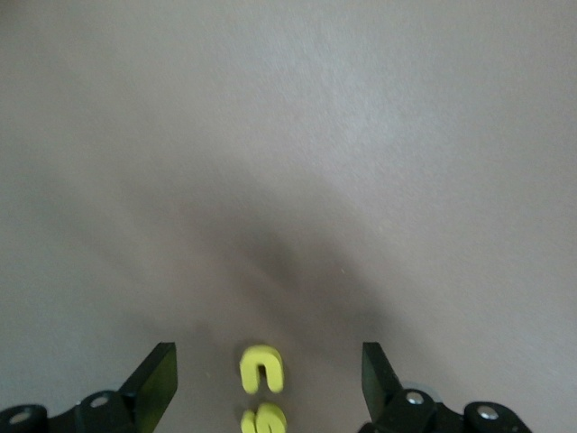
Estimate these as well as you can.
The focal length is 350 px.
Relative to my fingertips, how far to the side is the yellow letter at 257,355? 0.9 cm left
Estimate how much forward motion is left before the fingertips draw level with the yellow letter at 257,355. 3.3 cm
How much up or down, in end-effector terms, separates the jaws' aim from the yellow letter at 257,355? 1.8 cm down
